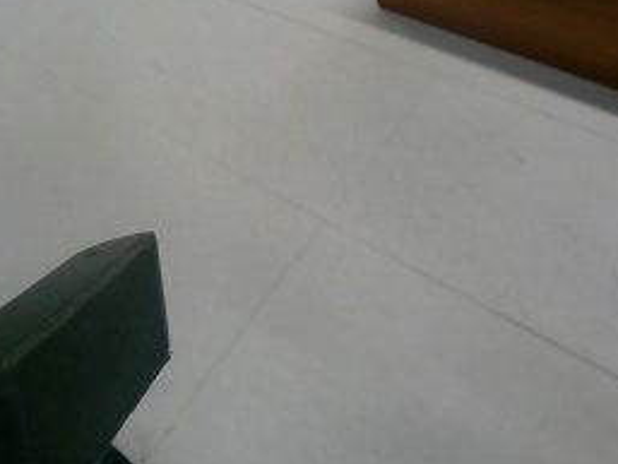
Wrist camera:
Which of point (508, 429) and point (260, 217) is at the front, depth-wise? point (508, 429)
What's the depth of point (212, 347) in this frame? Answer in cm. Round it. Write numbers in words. twenty centimetres
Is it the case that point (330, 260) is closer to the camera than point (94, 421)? no
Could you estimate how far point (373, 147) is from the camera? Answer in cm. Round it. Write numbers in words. twenty-three centimetres
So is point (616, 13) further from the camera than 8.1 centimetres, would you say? yes
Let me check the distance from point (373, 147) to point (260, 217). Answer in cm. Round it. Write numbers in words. six centimetres
